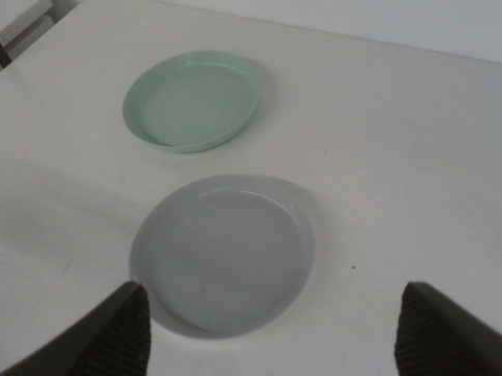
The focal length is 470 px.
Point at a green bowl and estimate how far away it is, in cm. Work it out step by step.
Pixel: (191, 98)
Edges: (126, 121), (259, 83)
Apparent span = sqrt((259 - 126)^2 + (121 - 83)^2) = 138 px
Real span ≈ 18.2 cm
Depth = focal length * real span / apparent span = 470 * 18.2 / 138 = 62.0 cm
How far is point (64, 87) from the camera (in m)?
0.71
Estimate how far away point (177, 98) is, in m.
0.64
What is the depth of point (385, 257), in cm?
44.9
